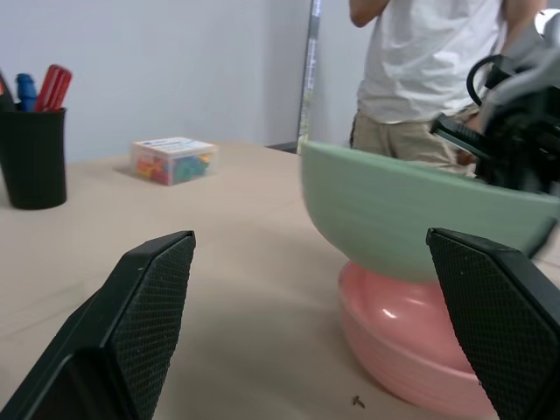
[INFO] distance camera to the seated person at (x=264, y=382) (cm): no seated person visible
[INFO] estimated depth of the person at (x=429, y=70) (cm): 94.5
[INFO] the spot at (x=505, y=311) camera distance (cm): 6.7
